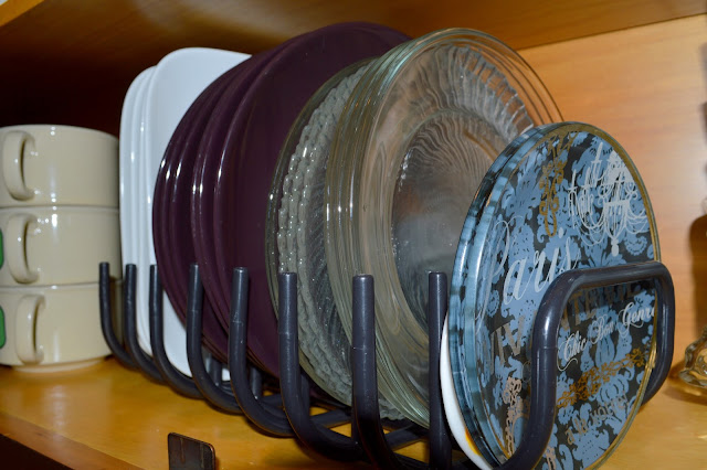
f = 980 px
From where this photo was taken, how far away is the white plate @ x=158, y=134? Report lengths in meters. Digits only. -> 0.751
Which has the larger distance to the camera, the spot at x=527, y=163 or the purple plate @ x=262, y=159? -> purple plate @ x=262, y=159
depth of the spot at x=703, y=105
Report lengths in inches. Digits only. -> 28.6
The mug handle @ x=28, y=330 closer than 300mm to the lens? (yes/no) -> No
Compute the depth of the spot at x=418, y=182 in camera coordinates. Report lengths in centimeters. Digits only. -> 61.5
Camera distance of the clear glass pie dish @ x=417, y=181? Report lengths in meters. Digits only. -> 0.614
